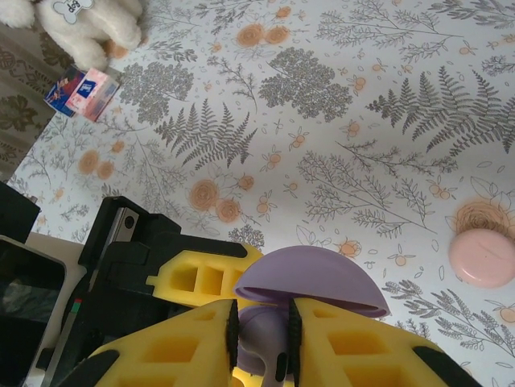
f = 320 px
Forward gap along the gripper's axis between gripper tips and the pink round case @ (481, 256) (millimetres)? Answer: 140 millimetres
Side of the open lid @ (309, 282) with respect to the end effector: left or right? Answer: Right
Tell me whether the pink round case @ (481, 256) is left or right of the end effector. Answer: Right
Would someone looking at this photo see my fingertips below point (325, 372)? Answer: No
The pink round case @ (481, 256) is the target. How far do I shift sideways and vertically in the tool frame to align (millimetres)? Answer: Right 184 millimetres, then down 85 millimetres
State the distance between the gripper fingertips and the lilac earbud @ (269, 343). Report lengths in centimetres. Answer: 0.8 centimetres
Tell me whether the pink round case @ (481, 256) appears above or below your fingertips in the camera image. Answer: Above
